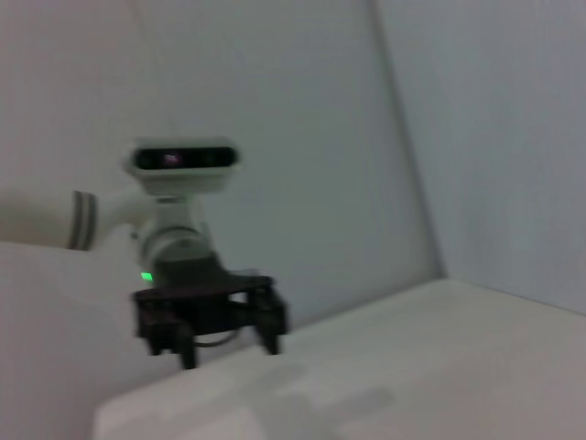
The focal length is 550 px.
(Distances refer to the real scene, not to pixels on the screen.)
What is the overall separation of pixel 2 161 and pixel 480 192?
655 mm

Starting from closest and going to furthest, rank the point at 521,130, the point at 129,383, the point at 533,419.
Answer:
the point at 533,419 < the point at 521,130 < the point at 129,383

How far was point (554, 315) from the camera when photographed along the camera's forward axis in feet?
2.411

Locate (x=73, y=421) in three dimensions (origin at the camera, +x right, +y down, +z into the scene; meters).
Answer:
(-0.336, 0.298, 0.833)

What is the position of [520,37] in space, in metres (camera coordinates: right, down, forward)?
(0.241, -0.200, 0.610)

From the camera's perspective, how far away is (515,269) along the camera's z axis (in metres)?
0.775

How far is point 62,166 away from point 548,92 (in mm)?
626

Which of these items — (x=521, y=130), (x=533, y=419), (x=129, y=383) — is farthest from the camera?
(x=129, y=383)

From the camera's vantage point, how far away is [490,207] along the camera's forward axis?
0.772m

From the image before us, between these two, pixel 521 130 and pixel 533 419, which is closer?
pixel 533 419

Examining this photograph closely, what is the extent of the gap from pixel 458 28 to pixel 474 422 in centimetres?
46.3

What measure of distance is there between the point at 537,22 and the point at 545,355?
1.200 feet

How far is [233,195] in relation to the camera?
86.1 cm

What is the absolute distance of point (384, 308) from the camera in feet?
2.978

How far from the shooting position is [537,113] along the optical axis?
0.628m

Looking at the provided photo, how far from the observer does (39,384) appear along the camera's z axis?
2.659ft

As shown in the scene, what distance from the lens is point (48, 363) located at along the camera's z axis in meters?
0.811

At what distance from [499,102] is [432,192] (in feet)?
0.786

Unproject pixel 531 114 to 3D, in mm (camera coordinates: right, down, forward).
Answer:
(264, -122, 636)

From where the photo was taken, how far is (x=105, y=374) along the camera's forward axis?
2.747 ft

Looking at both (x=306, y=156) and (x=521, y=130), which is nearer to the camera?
(x=521, y=130)

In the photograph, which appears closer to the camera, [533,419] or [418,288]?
[533,419]

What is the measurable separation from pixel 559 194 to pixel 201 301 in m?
0.441
